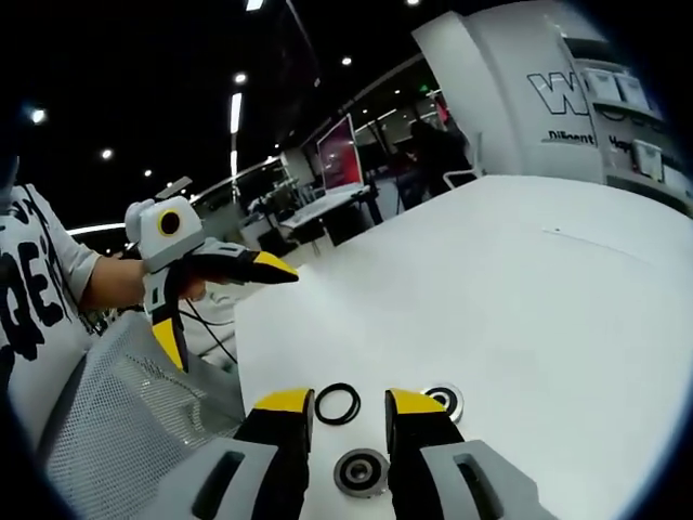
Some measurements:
- the spot at pixel (406,88) camera distance: 266.7 cm
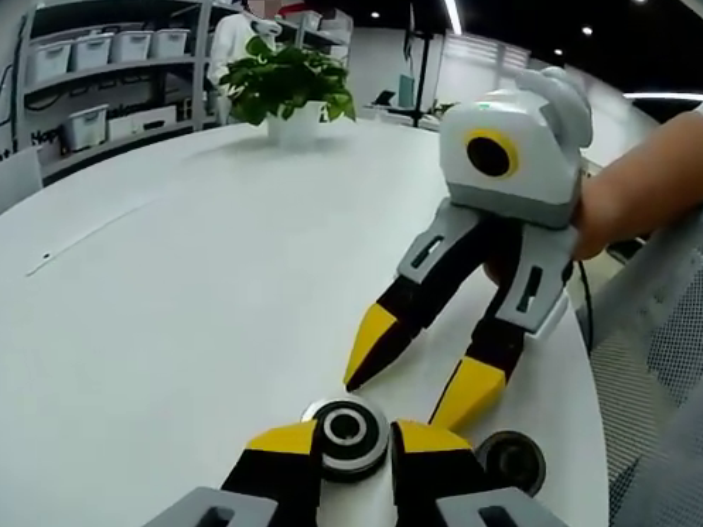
- the spot at pixel (579,358) camera distance: 18.9 cm
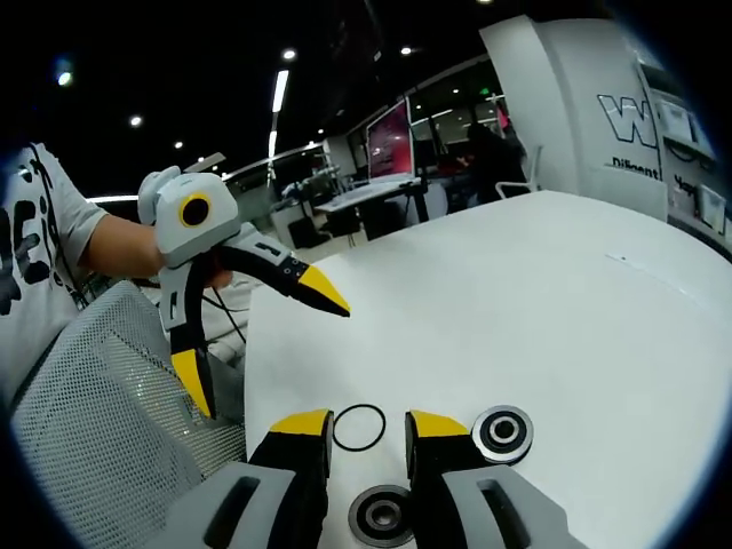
- the spot at pixel (491,428) camera distance: 11.7 cm
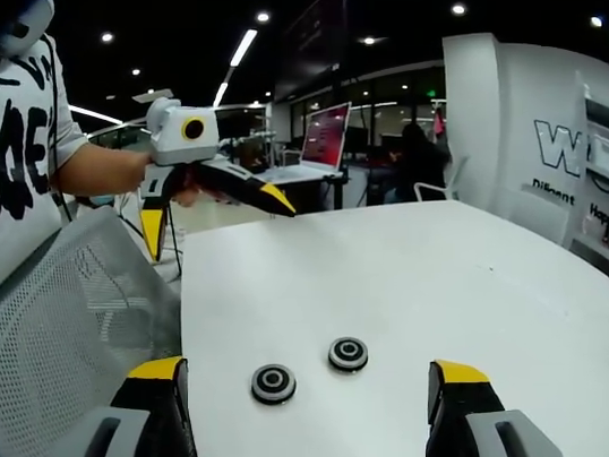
- the spot at pixel (137,84) camera distance: 272.7 cm
